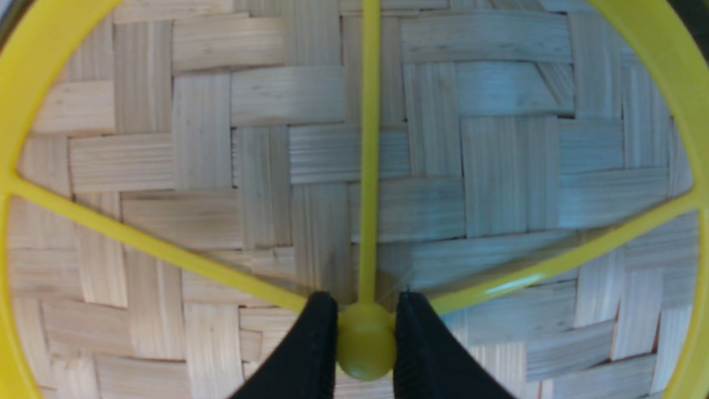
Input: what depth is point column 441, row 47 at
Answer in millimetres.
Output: around 111 mm
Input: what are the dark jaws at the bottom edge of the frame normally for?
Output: Gripping and holding objects
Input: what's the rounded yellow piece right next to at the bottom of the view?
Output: The dark gripper fingers
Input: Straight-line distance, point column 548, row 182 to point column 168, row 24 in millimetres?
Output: around 92 mm
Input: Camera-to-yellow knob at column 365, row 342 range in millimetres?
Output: around 101 mm
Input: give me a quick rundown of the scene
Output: A yellow ring-shaped frame with thin spokes is seen close up over a woven surface of pale, flat strips. The spokes lead toward a rounded yellow piece near the bottom, where two dark gripper fingers are positioned. The view is a bit soft, and no other separate objects are clear.
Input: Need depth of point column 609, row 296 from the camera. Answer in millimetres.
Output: around 121 mm
